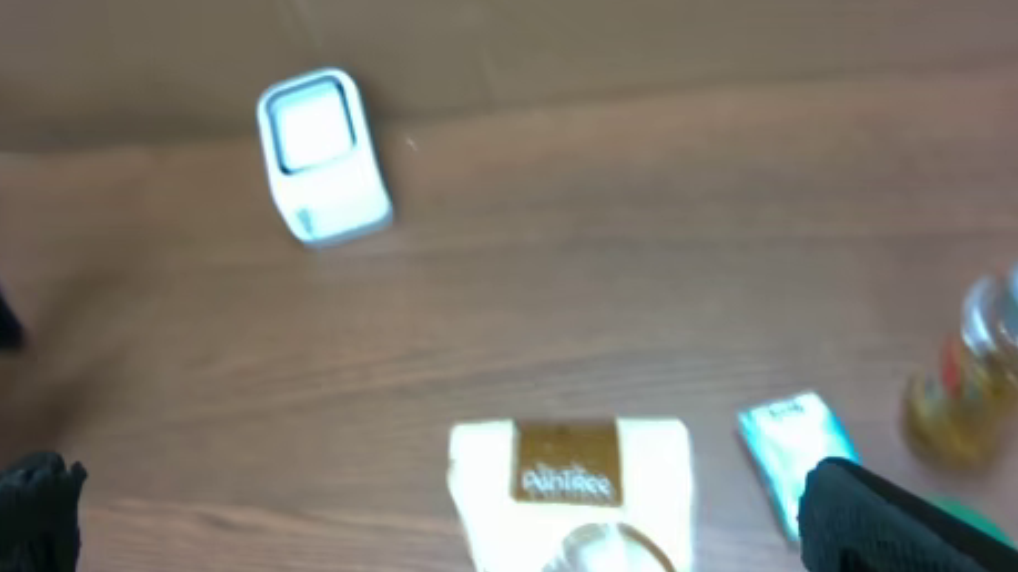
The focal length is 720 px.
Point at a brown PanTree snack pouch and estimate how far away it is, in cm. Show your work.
Location: (575, 488)
Opposite edges: (464, 524), (690, 524)
Size in the image = 690 - 464 = 226 px
Physical size ≈ 13.8 cm
Depth = focal length × physical size / size in the image = 720 × 13.8 / 226 = 44.0 cm
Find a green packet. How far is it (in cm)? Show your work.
Location: (790, 431)
Opposite edges: (763, 478), (848, 440)
Size in the image = √((848 - 763)² + (478 - 440)²) = 93 px
Physical size ≈ 5.4 cm
Depth = focal length × physical size / size in the image = 720 × 5.4 / 93 = 41.8 cm
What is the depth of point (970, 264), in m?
0.490
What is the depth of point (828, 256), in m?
0.519
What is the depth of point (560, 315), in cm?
54.4
